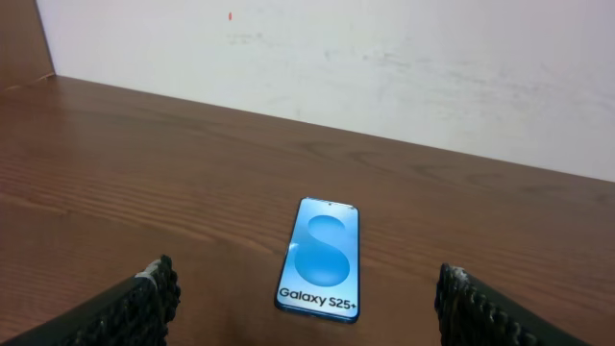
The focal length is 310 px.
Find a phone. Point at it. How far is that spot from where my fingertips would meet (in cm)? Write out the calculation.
Where the fingertips would meet: at (306, 283), depth ≈ 9.5 cm
Phone: at (322, 257), depth ≈ 31.4 cm
Ahead = object depth - fingertip depth = 31.4 - 9.5 = 21.9 cm
Right of the fingertips ≈ 1.3 cm
Down from the fingertips ≈ 5.1 cm
Distance = √(ahead² + right² + down²) = √(21.9² + 1.3² + 5.1²) = 22.5 cm
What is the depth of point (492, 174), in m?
0.558
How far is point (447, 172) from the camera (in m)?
0.536
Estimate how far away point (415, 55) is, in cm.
53.6
